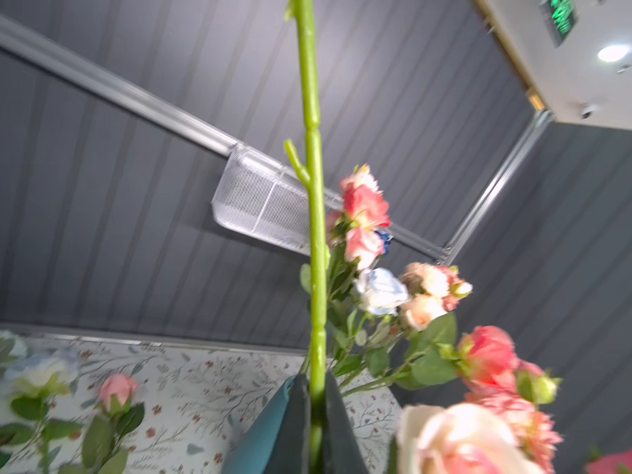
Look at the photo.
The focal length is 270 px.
Depth estimate for the surface at [172, 187], please.
20.3 inches.
Depth to the surface at [412, 174], please.
28.6 inches.
I need the actual distance from the surface at [512, 260] to the surface at [162, 351], not the on-screen one.
37.5 inches.
